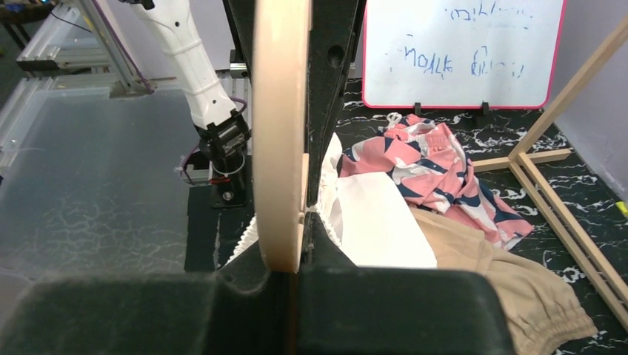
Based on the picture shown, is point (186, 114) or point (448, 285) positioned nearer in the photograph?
point (448, 285)

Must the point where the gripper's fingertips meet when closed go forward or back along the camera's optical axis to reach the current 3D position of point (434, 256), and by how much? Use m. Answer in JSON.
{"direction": "forward", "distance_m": 0.348}

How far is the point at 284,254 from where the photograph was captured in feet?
0.230

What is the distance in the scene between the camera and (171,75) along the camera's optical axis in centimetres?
82.2

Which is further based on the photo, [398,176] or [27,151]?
[27,151]

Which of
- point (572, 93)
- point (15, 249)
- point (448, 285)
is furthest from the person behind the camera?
point (15, 249)

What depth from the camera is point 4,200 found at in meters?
0.617

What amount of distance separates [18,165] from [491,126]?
104.4 centimetres

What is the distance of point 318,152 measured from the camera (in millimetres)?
165

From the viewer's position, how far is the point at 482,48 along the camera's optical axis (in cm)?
70.0

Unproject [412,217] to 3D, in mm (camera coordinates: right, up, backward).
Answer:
(163, -61, -536)

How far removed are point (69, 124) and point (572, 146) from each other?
1.157 metres

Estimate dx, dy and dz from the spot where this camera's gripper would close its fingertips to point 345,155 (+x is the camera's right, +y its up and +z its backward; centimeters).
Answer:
(7.1, 6.9, -50.9)

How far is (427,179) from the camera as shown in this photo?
22.95 inches

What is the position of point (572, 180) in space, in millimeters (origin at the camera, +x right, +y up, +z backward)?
(538, 2, -663)

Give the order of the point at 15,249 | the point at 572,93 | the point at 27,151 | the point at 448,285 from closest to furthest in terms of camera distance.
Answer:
the point at 448,285, the point at 572,93, the point at 15,249, the point at 27,151

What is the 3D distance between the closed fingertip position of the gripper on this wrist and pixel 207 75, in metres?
0.412

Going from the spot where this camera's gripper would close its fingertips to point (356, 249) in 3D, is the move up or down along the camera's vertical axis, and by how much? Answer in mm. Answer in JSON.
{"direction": "down", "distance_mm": 92}

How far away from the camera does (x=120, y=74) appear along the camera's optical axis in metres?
0.767

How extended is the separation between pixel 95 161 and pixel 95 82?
0.280m

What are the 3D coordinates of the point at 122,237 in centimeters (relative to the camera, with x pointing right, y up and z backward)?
(-34.5, -10.1, -57.3)

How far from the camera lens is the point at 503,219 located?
586 millimetres

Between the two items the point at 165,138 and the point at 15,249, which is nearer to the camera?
the point at 15,249

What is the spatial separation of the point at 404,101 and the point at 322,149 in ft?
2.072

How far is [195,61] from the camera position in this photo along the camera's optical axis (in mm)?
466

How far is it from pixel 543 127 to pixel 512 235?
206 mm

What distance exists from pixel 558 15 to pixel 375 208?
1.920 feet
